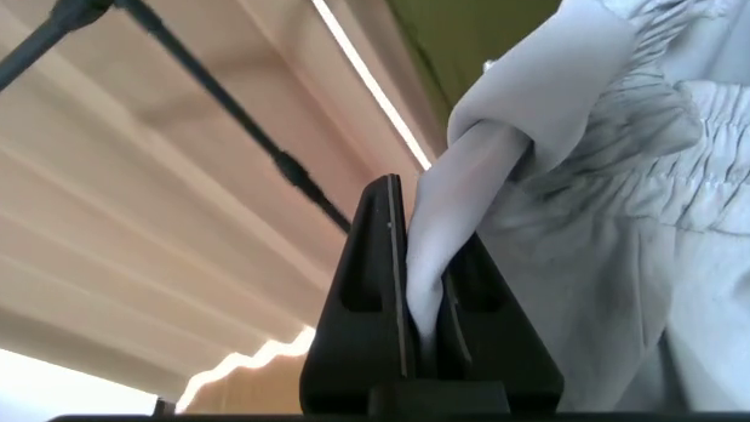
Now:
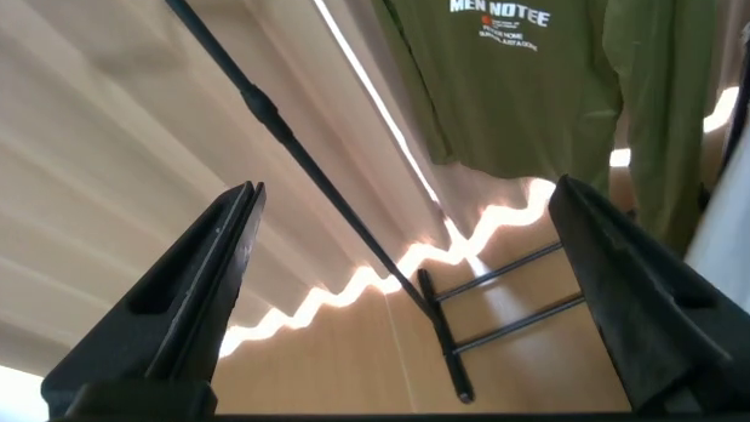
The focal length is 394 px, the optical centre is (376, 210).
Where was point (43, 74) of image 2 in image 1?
[94, 127]
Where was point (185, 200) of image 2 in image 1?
[222, 232]
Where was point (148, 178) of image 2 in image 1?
[188, 213]
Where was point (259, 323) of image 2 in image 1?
[292, 338]
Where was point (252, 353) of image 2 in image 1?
[284, 366]
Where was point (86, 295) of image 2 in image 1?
[133, 311]
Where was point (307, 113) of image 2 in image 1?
[338, 153]
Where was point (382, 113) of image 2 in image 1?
[413, 152]
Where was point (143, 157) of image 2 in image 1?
[183, 195]
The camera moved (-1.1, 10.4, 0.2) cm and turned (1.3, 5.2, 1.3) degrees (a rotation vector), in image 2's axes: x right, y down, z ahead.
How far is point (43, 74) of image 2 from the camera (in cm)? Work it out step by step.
Same point in image 1: (94, 127)
Lens distortion: small
With the camera's turn undone = (94, 127) rotated by (-1.3, -5.2, -1.3) degrees = (36, 138)
Parallax in y = 138 - 74 = 64 px
Pixels from centre = 138 - 210 = -72 px
Depth = (focal length * move down - pixels from centre * move ahead) / parallax = (394 * 10.4 - (-72) * 0.2) / 64 = (4097.6 - (-14.4)) / 64 = 4112 / 64 = 64.2 cm
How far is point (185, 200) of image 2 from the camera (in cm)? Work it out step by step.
Same point in image 1: (222, 232)
Lens distortion: small
With the camera's turn undone = (222, 232) rotated by (-1.3, -5.2, -1.3) degrees = (180, 246)
Parallax in y = 246 - 200 = 46 px
Pixels from centre = 246 - 210 = 36 px
Depth = (focal length * move down - pixels from centre * move ahead) / parallax = (394 * 10.4 - 36 * 0.2) / 46 = (4097.6 - 7.2) / 46 = 4090.4 / 46 = 88.9 cm
